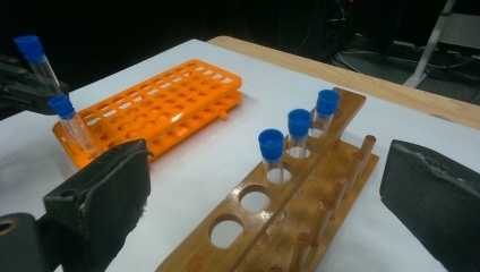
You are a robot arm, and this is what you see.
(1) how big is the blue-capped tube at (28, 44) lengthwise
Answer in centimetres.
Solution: Estimated 5.5cm.
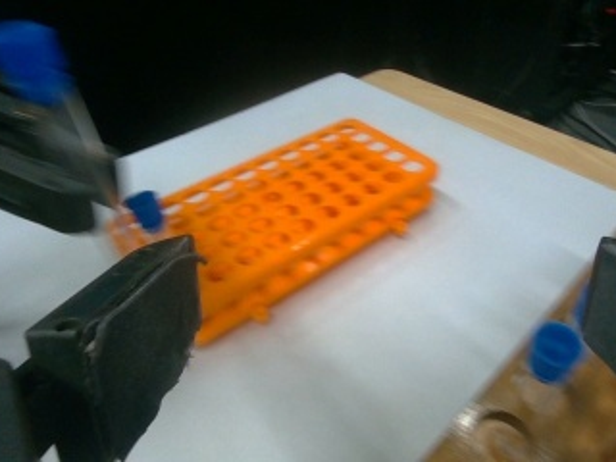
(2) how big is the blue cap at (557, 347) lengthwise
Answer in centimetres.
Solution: Estimated 2.1cm.
